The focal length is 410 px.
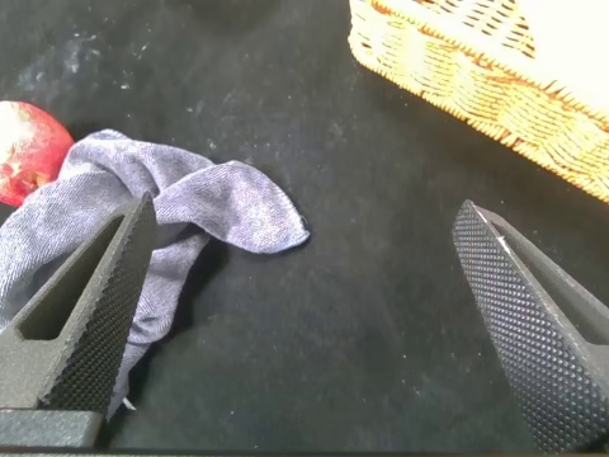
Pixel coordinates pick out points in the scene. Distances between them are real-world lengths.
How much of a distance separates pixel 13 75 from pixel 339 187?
1.030 feet

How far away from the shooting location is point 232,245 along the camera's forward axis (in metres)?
0.27

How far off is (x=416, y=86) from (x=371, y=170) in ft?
0.19

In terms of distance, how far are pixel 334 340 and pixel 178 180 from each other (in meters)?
0.14

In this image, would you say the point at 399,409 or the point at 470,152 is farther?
the point at 470,152

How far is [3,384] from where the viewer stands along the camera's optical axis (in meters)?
0.07

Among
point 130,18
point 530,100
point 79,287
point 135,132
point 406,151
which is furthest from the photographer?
point 130,18

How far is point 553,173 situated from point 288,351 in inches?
7.21

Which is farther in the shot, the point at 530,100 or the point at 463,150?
the point at 463,150

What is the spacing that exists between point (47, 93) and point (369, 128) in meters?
0.27

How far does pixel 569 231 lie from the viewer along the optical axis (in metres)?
0.23

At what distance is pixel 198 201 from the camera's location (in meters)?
0.24

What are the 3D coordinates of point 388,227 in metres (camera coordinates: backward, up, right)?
(-0.253, 0.000, 0.050)

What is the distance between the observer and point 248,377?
9.71 inches

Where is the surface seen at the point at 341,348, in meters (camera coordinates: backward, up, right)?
(-0.241, -0.070, 0.021)

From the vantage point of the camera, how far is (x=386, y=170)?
0.26 meters

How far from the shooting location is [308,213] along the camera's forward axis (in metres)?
0.27

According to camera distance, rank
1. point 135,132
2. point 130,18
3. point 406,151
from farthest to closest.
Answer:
point 130,18, point 135,132, point 406,151

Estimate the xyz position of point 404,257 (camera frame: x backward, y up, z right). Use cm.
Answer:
(-24.7, -1.7, 5.8)

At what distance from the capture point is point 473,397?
0.22 meters

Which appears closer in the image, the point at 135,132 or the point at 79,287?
the point at 79,287

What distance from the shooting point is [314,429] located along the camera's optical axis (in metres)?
0.23
